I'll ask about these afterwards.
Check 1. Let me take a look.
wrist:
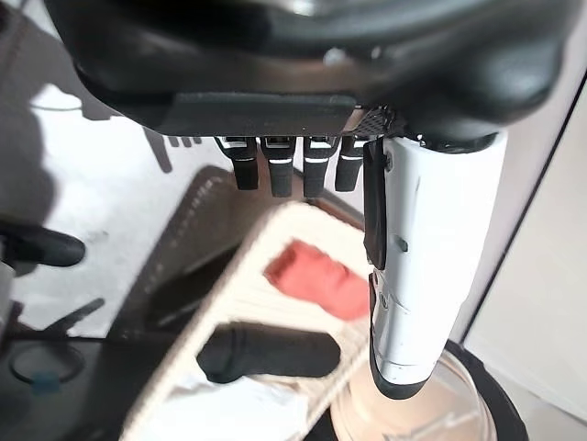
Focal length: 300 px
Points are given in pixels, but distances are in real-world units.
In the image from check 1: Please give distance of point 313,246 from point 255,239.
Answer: The distance from point 313,246 to point 255,239 is 80 mm.
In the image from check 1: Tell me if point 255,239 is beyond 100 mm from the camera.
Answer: Yes.
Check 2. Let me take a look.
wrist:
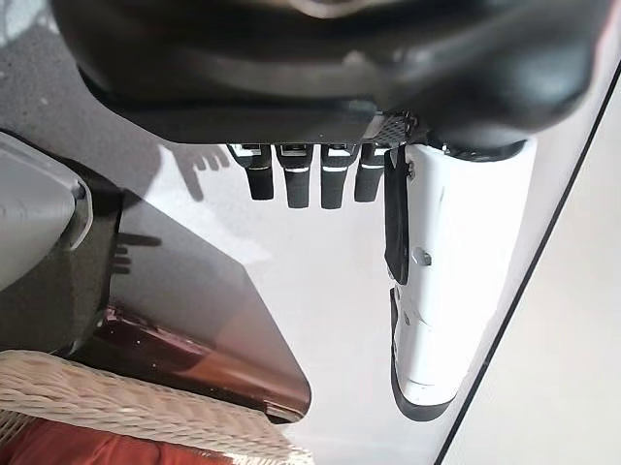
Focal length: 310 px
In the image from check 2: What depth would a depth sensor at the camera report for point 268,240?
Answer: From the lens, point 268,240 is about 819 mm away.
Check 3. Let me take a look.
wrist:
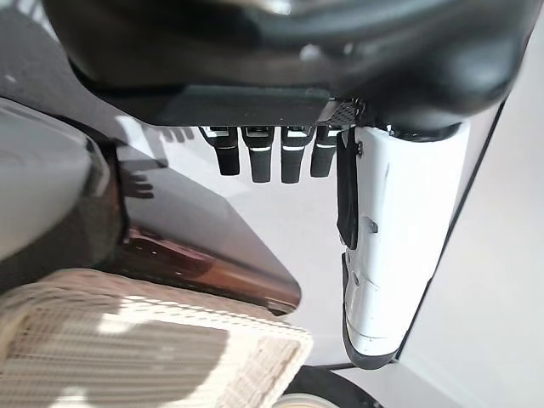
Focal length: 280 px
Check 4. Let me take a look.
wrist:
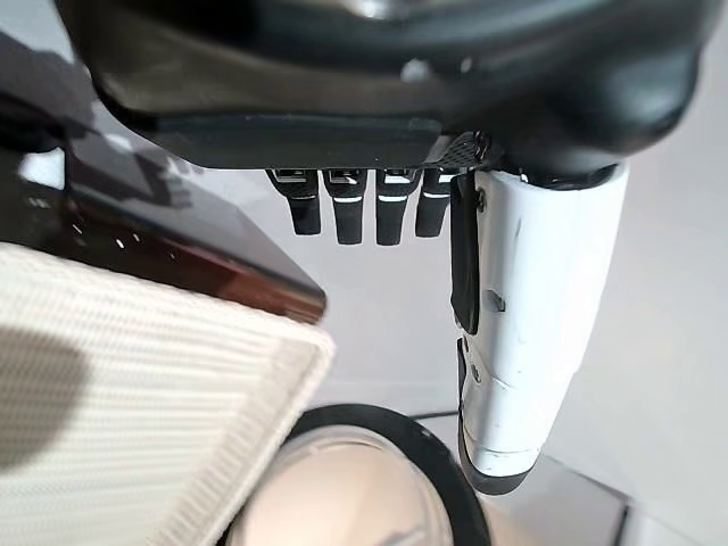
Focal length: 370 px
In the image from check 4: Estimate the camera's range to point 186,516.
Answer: Measured from the camera, point 186,516 is 460 mm away.
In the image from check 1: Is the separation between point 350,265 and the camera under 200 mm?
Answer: No.
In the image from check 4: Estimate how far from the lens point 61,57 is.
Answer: Seen from the camera, point 61,57 lies at a depth of 527 mm.
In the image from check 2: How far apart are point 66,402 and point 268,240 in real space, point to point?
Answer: Taking depth into account, point 66,402 and point 268,240 are 628 mm apart.
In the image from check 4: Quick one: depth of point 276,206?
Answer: Seen from the camera, point 276,206 lies at a depth of 892 mm.
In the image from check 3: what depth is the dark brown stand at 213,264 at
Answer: The range from the camera to the dark brown stand at 213,264 is 343 mm.
